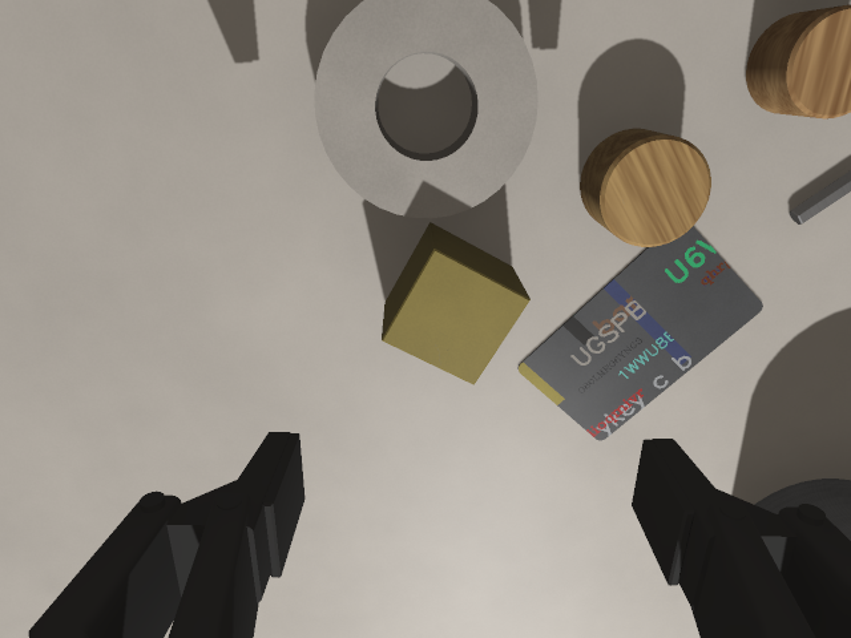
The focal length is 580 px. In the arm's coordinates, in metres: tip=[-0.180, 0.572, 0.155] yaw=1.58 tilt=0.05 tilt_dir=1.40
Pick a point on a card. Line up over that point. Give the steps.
Card: pixel (641, 334)
Going straight down, the gripper lands at: (452, 363)
Offset right in the picture ≈ 0.078 m
Offset up in the picture ≈ -0.006 m, after correcting for the viewing angle (in raw pixels, the point is above the landing spot)
Picture right, in the arm's axes = (cos(yaw), sin(yaw)) = (cos(1.58), sin(1.58)) = (-0.009, 1.000)
Picture up, in the arm's axes = (-sin(yaw), cos(yaw)) = (-1.000, -0.009)
Move = offset right * picture right + offset up * picture up = 0.078 * (-0.009, 1.000) + (-0.006) * (-1.000, -0.009) = (0.005, 0.078) m
Target = tip + move = (-0.180, 0.572) + (0.005, 0.078) = (-0.175, 0.650) m
Distance to move = sqrt(0.005^2 + 0.078^2) = 0.078 m
Lined up before moving (within 0.02 m)? 0.078 >= 0.02, so no
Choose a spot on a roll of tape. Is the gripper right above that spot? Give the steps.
Roll of tape: pixel (484, 132)
Going straight down, the gripper lands at: (452, 363)
Offset right in the picture ≈ 0.010 m
Offset up in the picture ≈ 0.073 m
Picture right, in the arm's axes = (cos(yaw), sin(yaw)) = (cos(1.58), sin(1.58)) = (-0.009, 1.000)
Picture up, in the arm's axes = (-sin(yaw), cos(yaw)) = (-1.000, -0.009)
Move = offset right * picture right + offset up * picture up = 0.010 * (-0.009, 1.000) + 0.073 * (-1.000, -0.009) = (-0.073, 0.009) m
Target = tip + move = (-0.180, 0.572) + (-0.073, 0.009) = (-0.253, 0.581) m
Distance to move = sqrt((-0.073)^2 + 0.009^2) = 0.074 m
Lined up (within 0.02 m)? 0.074 >= 0.02, so no
